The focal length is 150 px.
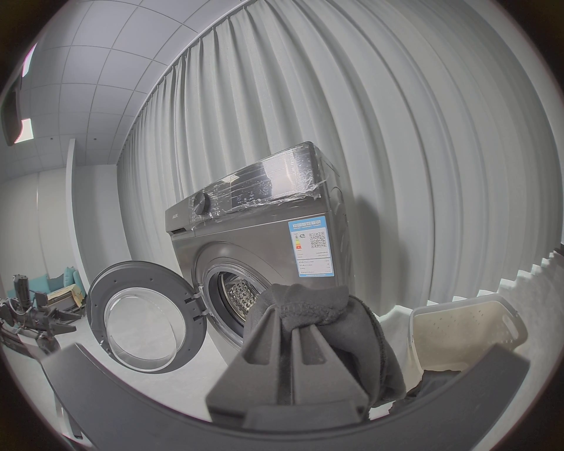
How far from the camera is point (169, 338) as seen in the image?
392 mm

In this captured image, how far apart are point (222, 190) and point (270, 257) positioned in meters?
0.19

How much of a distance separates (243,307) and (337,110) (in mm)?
1051

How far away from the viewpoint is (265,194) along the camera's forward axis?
0.907 ft

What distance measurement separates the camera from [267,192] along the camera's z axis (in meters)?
0.27

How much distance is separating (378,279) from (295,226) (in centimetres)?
71.3

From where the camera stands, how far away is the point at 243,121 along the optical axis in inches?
33.57

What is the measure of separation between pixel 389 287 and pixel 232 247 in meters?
0.83

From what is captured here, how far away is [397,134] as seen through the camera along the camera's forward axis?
55.7 centimetres

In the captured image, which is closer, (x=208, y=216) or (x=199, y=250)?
(x=208, y=216)

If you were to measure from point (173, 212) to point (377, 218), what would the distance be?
868 millimetres

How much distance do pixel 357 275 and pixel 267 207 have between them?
28.70 inches

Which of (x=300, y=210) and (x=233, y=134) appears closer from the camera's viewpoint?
(x=300, y=210)

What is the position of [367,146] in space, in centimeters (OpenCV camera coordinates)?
(40.1, -36.9, 60.7)

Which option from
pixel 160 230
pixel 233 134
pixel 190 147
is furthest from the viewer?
pixel 160 230

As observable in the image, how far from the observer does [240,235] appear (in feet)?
1.09

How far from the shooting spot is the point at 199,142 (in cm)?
103.8

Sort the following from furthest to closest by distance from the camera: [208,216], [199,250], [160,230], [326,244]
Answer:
[160,230]
[199,250]
[208,216]
[326,244]

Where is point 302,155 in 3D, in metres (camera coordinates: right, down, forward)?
(0.034, -0.118, 0.241)

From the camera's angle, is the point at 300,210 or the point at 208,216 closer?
the point at 300,210

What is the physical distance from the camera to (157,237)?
1606 mm

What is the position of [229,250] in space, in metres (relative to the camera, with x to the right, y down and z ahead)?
(-0.135, 0.063, 0.373)

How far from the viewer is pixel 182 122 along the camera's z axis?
110.4 centimetres
